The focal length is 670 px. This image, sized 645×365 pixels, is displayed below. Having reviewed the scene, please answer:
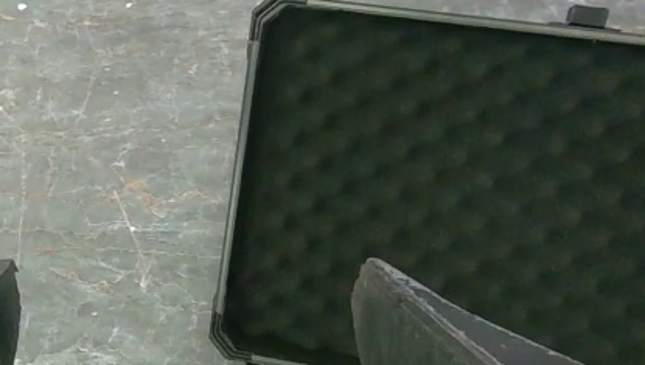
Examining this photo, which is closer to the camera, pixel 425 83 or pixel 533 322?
pixel 425 83

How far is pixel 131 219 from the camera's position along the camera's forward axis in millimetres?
483

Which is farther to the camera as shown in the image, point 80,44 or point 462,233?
point 80,44

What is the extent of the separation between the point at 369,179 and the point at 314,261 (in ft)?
0.188

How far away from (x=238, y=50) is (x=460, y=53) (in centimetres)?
24.8

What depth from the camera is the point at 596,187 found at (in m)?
0.391

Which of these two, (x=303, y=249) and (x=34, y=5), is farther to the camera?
(x=34, y=5)

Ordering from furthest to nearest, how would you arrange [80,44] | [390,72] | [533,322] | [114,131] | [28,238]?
[80,44] > [114,131] > [28,238] > [533,322] > [390,72]

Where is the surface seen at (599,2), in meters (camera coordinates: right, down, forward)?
(0.231, -0.154, 0.630)

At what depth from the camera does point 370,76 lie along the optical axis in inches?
14.81

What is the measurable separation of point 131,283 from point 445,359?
393mm

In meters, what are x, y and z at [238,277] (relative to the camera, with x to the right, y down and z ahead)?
(-0.050, 0.056, 0.394)

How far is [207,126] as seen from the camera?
530 mm

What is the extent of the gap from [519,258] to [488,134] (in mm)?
72

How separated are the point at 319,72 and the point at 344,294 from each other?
12.9 centimetres

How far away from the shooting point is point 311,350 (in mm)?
402

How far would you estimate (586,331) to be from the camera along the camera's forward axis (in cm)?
40.5

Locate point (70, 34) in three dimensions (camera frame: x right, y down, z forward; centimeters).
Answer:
(-21.9, -13.0, 56.0)

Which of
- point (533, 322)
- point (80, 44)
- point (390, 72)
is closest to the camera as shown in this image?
point (390, 72)

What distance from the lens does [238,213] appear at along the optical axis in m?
0.378

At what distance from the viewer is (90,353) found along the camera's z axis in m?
0.432

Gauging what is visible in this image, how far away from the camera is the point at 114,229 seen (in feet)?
1.567

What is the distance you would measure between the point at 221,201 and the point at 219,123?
0.070 metres
